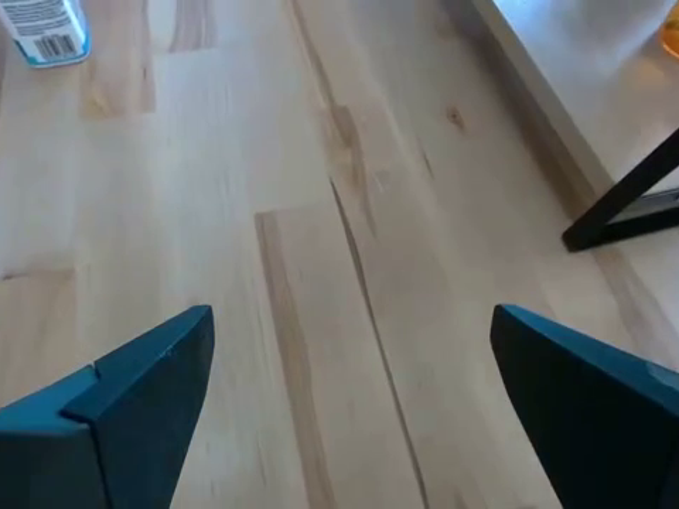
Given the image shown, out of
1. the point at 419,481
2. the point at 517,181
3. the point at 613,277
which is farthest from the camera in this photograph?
the point at 517,181

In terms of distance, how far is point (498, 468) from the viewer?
18.2 cm

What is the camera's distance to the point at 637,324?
0.217m

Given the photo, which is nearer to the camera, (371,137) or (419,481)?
(419,481)

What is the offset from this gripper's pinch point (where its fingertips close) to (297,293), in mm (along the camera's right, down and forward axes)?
(-26, -1, 105)

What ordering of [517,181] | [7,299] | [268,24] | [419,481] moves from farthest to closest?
1. [268,24]
2. [517,181]
3. [7,299]
4. [419,481]

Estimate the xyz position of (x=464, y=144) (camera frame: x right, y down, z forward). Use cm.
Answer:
(7.0, -6.2, 26.3)

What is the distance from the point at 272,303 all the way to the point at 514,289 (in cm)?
11.3

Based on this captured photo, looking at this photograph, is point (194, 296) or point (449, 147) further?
point (449, 147)

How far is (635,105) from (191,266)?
22.4cm

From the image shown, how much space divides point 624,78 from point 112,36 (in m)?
0.296

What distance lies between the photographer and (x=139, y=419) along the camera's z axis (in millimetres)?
70

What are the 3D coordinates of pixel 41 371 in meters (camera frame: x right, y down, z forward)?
(-0.126, 0.049, 0.190)

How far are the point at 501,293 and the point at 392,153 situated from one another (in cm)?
9.5

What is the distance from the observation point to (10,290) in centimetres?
20.6

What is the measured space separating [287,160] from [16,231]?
0.457 ft

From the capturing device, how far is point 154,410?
0.075m

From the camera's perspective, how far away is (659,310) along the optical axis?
0.222m

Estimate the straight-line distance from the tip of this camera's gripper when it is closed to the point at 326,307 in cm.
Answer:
10.4

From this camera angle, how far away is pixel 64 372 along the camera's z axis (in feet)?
0.623

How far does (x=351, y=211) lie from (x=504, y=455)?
129 mm

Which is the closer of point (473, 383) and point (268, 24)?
point (473, 383)

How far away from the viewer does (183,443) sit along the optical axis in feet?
0.288

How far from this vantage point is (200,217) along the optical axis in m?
0.231

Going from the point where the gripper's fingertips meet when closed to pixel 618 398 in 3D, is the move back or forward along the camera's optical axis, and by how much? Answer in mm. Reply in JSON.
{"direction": "back", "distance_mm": 39}

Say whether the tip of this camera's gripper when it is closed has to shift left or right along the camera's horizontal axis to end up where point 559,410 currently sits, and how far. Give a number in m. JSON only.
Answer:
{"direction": "right", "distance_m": 0.033}

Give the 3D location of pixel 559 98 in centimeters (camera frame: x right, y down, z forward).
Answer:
(10.5, -7.4, 22.3)
